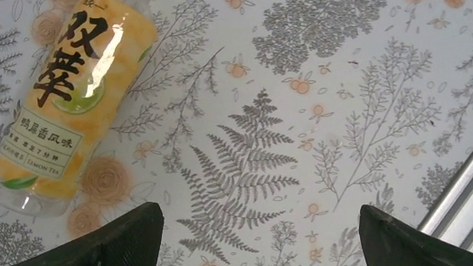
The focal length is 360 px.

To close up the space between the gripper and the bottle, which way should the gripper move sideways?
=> left
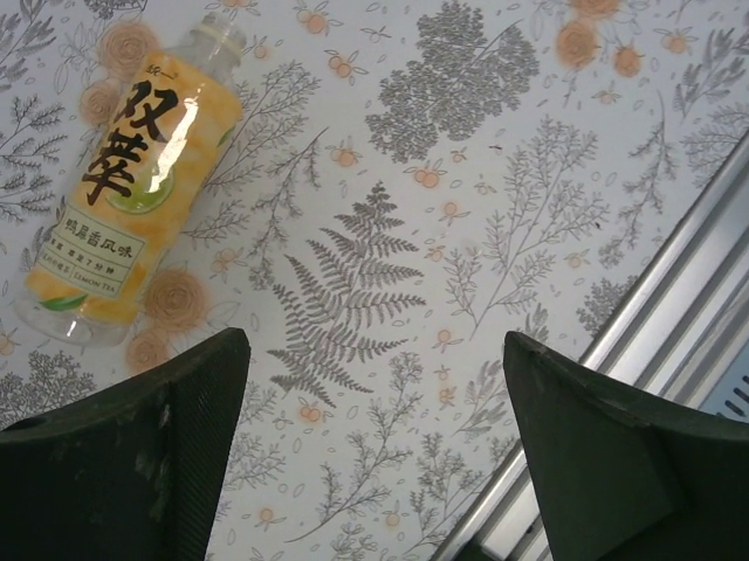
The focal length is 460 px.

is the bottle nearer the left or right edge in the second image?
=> left
